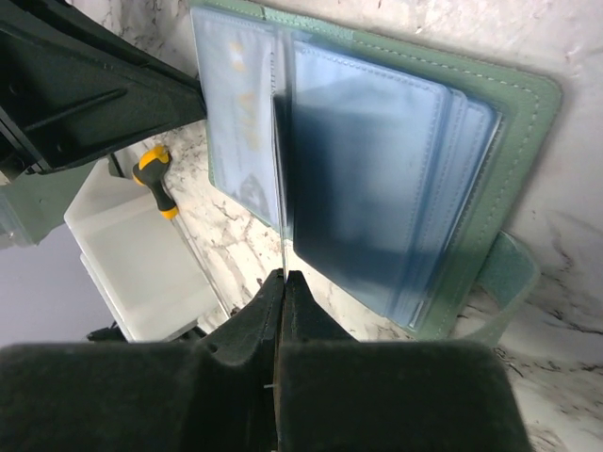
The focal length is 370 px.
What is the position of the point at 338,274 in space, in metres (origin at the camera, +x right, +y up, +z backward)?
(0.015, -0.020, -0.161)

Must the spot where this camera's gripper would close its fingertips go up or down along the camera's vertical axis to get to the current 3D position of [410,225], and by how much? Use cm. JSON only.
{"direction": "up", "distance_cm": 2.1}

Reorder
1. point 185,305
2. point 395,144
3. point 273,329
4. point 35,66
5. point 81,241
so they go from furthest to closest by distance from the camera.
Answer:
point 185,305
point 81,241
point 35,66
point 395,144
point 273,329

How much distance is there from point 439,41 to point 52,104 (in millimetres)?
172

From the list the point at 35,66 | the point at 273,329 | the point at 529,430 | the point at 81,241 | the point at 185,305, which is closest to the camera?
the point at 273,329

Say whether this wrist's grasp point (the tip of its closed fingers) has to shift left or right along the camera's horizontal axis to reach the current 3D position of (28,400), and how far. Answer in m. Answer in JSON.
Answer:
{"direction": "left", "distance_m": 0.017}

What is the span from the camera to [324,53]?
0.115m

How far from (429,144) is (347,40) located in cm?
4.4

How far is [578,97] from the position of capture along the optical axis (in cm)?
7.9

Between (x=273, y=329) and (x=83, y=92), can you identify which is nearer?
(x=273, y=329)

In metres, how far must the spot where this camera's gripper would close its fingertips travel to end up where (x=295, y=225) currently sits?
0.028

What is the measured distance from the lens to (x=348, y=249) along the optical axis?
149 mm

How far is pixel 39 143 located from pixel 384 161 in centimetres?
16.3

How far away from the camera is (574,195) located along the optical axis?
0.289 ft

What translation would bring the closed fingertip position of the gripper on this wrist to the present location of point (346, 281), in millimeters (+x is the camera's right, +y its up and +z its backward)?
(24, -3, -11)

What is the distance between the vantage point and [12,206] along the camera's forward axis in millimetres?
346

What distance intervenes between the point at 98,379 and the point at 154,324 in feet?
1.040

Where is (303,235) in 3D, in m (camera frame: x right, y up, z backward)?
(0.000, -0.003, -0.167)

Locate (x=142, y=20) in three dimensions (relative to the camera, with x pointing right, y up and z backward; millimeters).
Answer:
(-96, 124, -216)

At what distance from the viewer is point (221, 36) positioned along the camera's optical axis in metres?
0.151

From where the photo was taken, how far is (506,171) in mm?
96

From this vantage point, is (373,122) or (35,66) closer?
(373,122)

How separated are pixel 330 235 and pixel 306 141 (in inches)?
1.56

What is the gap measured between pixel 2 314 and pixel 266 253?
794 millimetres

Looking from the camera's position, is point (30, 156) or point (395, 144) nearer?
point (395, 144)

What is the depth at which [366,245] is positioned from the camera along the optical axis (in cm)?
14.0

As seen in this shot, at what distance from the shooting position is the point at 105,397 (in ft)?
0.099
